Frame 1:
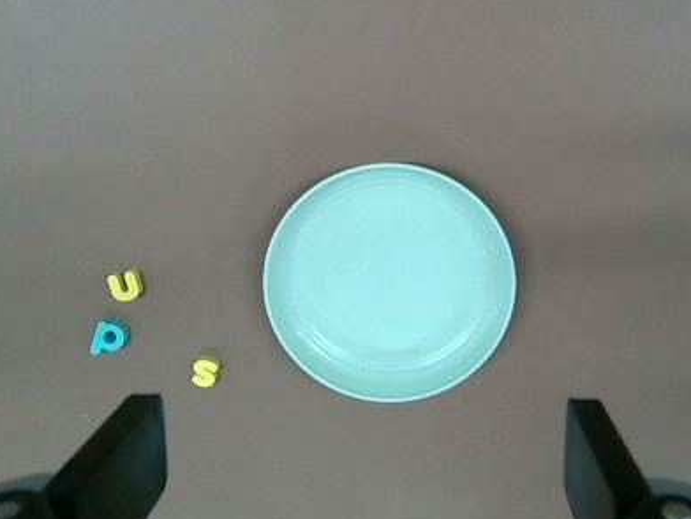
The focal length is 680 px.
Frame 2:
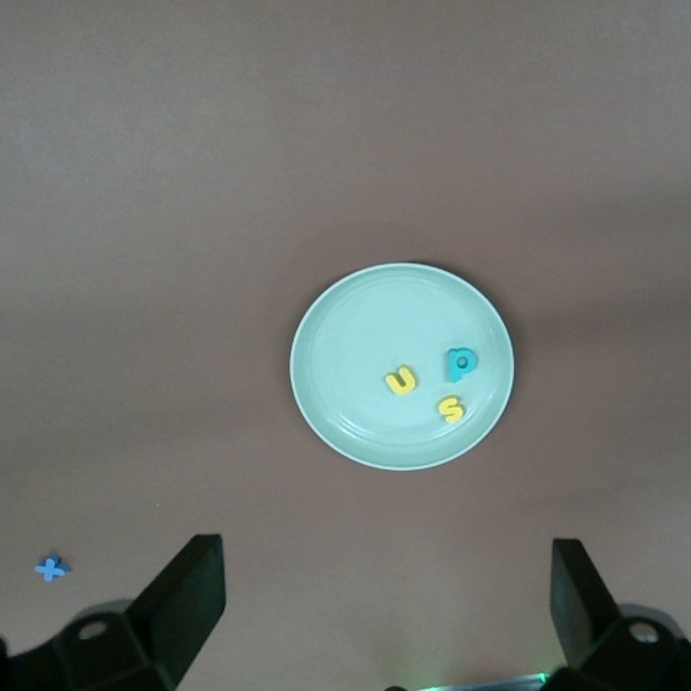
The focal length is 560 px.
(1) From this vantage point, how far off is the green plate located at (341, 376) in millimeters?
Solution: 515
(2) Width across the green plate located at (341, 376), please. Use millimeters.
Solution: 198
